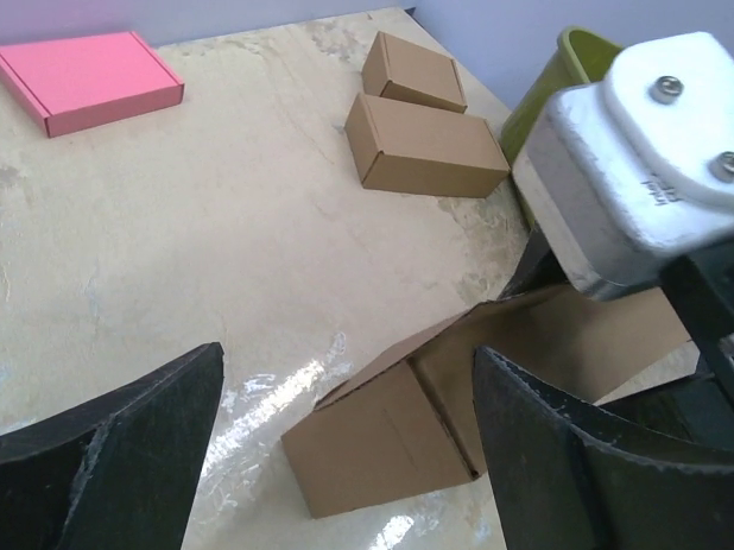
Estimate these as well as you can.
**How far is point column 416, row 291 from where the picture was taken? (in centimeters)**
Relative to the camera, point column 416, row 291 sits at a depth of 46.7 cm.

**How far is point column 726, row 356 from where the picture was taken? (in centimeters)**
The estimated depth of point column 726, row 356 from the camera is 11.3 cm.

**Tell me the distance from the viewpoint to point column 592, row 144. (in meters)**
The camera sees point column 592, row 144 at a depth of 0.084 m.

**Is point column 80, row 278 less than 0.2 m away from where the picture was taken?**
No.

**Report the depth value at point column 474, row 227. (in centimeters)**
Seen from the camera, point column 474, row 227 lies at a depth of 55.7 cm.

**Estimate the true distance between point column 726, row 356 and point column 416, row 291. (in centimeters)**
The estimated distance from point column 416, row 291 to point column 726, row 356 is 35.6 cm.

